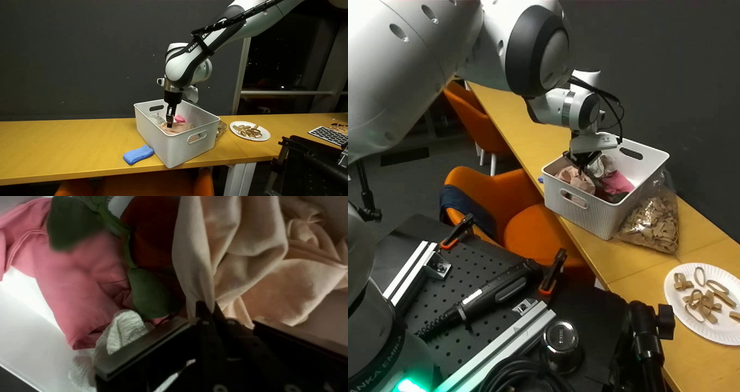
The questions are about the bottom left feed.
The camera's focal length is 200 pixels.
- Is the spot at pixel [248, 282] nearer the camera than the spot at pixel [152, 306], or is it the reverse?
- That would be the spot at pixel [248, 282].
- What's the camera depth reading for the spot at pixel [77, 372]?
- Close to 22.8 cm.
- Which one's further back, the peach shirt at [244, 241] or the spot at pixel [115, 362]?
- The peach shirt at [244, 241] is the more distant one.
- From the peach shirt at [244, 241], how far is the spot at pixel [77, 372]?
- Around 22.3 cm, point to point.
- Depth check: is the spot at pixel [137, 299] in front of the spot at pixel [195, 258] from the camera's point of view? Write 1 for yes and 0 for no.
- 0
